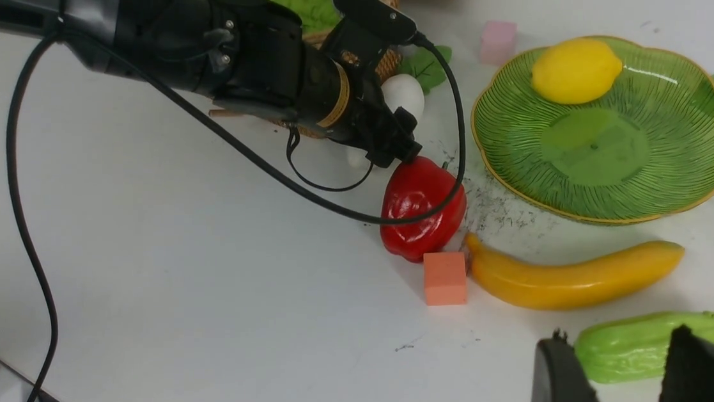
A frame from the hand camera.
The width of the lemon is 8.9cm.
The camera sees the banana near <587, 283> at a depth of 47.9cm.
